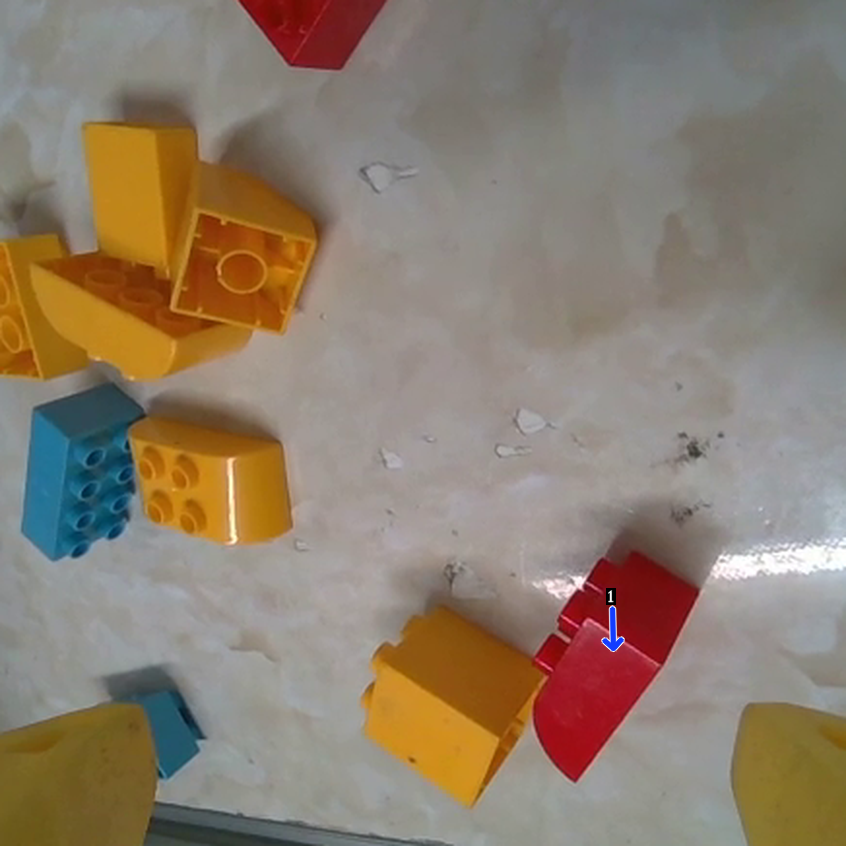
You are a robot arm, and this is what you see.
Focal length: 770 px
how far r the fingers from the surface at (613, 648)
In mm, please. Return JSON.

{"value_mm": 83}

